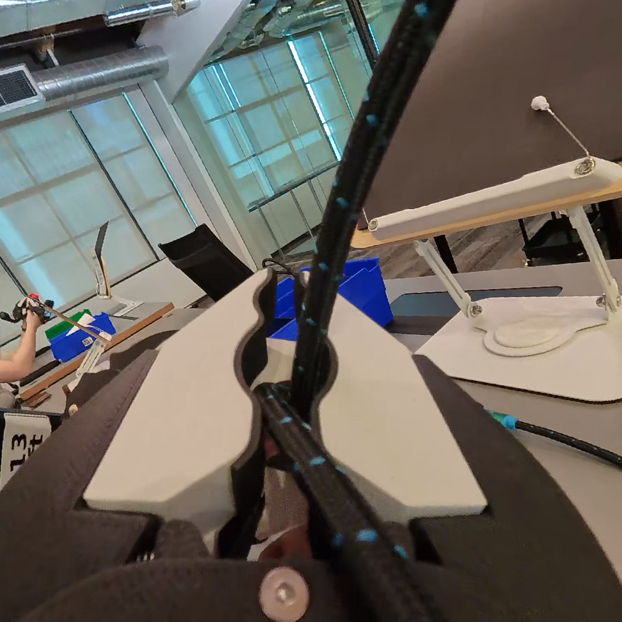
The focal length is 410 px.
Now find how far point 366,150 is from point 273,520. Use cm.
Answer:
12.5 centimetres
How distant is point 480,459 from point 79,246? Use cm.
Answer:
557.6 centimetres
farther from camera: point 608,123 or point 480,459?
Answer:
point 608,123
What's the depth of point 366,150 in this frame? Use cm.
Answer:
7.1 centimetres
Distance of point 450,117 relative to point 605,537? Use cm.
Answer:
36.9 centimetres
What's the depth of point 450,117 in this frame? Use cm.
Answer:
42.1 centimetres
